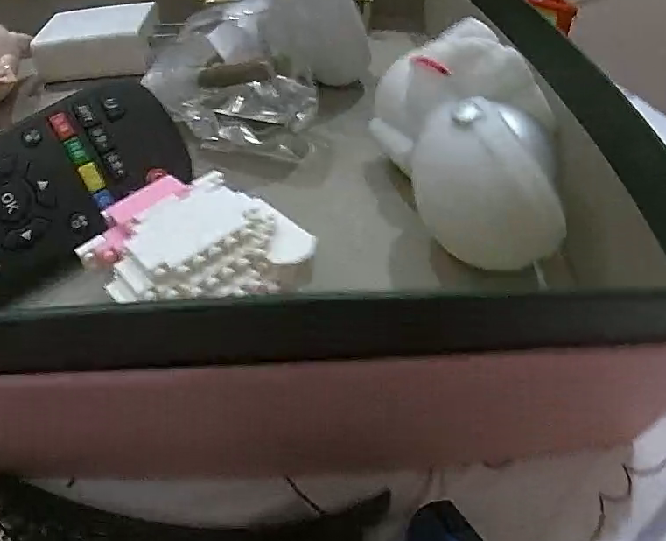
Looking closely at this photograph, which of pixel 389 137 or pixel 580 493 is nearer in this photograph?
pixel 580 493

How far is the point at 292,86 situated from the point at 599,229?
10.3 centimetres

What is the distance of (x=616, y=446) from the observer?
121 millimetres

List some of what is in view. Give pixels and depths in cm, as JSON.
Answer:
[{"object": "pink box", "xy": [190, 418], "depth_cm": 8.4}, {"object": "white block model", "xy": [208, 243], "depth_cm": 10.8}, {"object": "white rabbit toy", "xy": [479, 139], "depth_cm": 12.2}]

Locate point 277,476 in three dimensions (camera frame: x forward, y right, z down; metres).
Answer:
(0.109, -0.011, 0.044)

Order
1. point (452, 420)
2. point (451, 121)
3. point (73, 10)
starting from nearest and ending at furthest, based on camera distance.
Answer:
1. point (452, 420)
2. point (451, 121)
3. point (73, 10)

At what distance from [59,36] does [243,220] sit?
0.152 meters

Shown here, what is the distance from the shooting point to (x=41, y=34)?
19.6 centimetres

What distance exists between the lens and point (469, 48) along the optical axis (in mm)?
140

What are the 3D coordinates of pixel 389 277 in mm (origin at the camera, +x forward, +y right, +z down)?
(146, 15, 2)

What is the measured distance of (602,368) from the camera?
0.289 ft

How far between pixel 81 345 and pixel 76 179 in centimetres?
8.4

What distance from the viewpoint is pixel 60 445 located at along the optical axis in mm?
87

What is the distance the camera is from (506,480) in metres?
0.115

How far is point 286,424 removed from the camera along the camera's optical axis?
89mm

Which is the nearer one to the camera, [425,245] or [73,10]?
[425,245]

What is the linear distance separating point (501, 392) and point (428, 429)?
0.63 inches

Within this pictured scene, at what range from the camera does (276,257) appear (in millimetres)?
114
